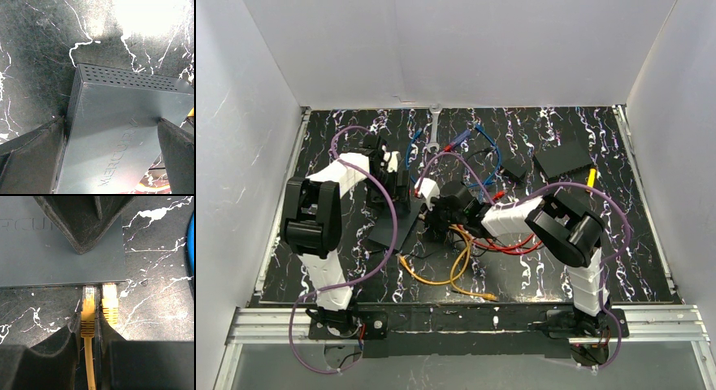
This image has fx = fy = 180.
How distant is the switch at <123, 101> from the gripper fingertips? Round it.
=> 0.03 meters.
